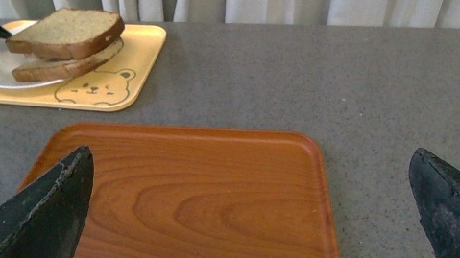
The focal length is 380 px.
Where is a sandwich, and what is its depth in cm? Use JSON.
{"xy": [71, 41], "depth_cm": 50.6}
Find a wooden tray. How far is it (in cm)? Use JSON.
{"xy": [204, 212], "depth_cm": 36.7}
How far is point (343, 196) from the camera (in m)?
0.38
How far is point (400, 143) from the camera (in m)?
0.44
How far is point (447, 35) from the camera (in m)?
0.66
